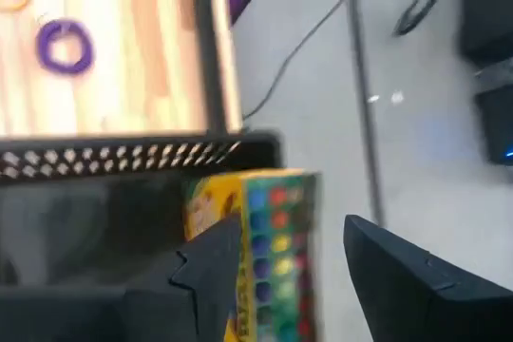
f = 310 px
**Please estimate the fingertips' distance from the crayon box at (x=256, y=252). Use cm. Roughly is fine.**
approx. 2 cm

